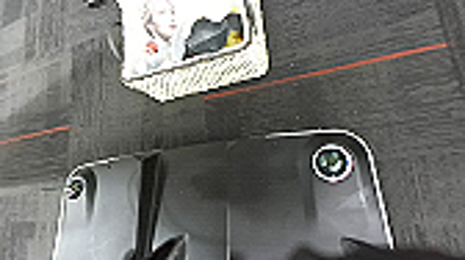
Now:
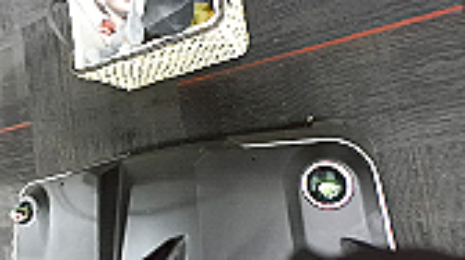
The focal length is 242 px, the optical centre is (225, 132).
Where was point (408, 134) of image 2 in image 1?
[405, 145]
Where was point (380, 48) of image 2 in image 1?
[379, 74]
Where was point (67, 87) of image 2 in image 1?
[106, 97]
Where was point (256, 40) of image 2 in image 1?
[274, 64]
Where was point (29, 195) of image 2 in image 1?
[79, 175]
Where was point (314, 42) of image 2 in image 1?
[324, 68]
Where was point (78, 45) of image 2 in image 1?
[128, 59]
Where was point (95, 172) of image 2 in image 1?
[138, 158]
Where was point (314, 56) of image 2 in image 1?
[323, 79]
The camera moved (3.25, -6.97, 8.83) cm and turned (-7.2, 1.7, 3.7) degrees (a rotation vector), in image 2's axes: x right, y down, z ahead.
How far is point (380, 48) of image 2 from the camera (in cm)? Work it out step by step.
In image 1: (379, 74)
Lens distortion: small
With the camera's turn undone = (379, 74) rotated by (7.2, -1.7, -3.7) degrees = (370, 32)
Shift in y = 32 - 48 = -16 px
Pixels from centre = 32 - 132 = -100 px
Depth = (focal length × move down - pixels from centre × move ahead) / shift = (242 × (-6.97) - (-100) × 8.83) / (-16) = (-1686.74 - (-883)) / (-16) = -803.74 / (-16) = 50.2 cm
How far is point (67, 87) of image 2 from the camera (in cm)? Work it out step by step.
In image 1: (106, 97)
Lens distortion: small
With the camera's turn undone = (106, 97) rotated by (7.2, -1.7, -3.7) degrees = (91, 73)
Shift in x = 91 - 67 = 24 px
Pixels from centre = 91 - 225 = -134 px
Depth = (focal length × move right - pixels from centre × move ahead) / shift = (242 × 3.25 - (-134) × 8.83) / 24 = (786.5 - (-1183.22)) / 24 = 1969.72 / 24 = 82.1 cm
